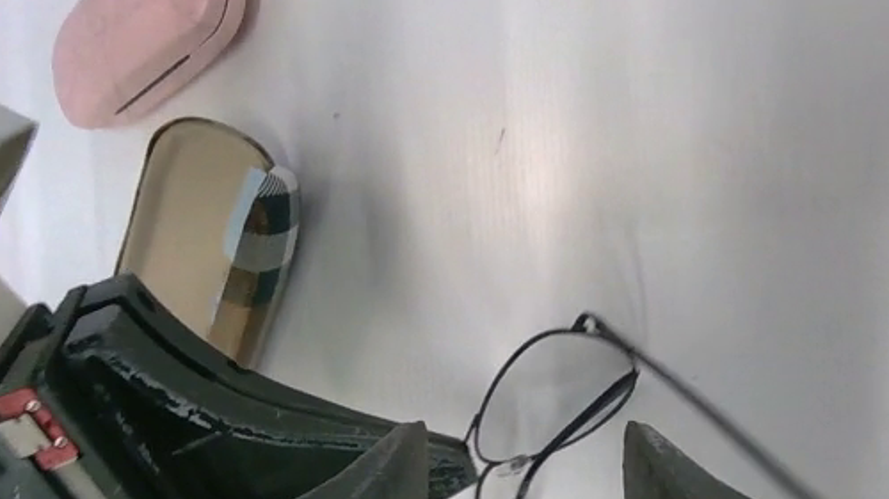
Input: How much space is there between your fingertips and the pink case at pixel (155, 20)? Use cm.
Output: 32.9 centimeters.
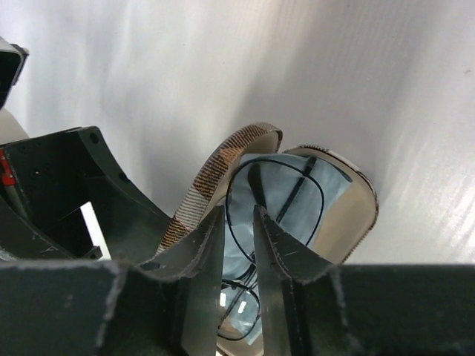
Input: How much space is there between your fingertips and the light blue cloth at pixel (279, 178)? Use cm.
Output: 2.9 centimeters.
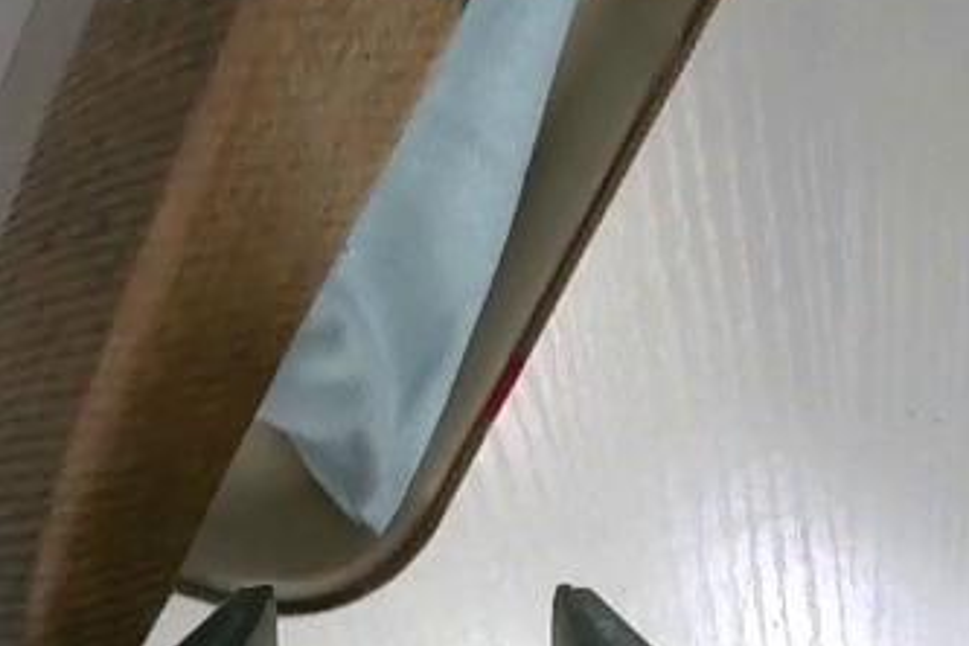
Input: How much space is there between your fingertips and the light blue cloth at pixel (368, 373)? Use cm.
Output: 3.4 centimeters.
